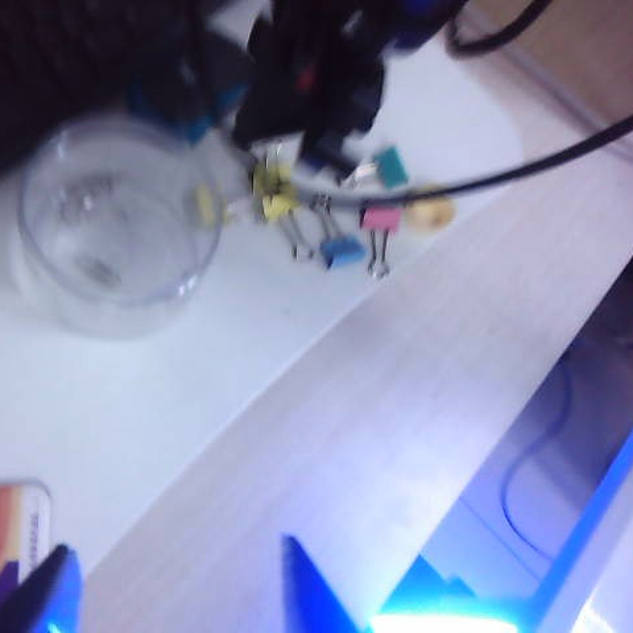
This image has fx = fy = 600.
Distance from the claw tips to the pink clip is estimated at 34.2 centimeters.
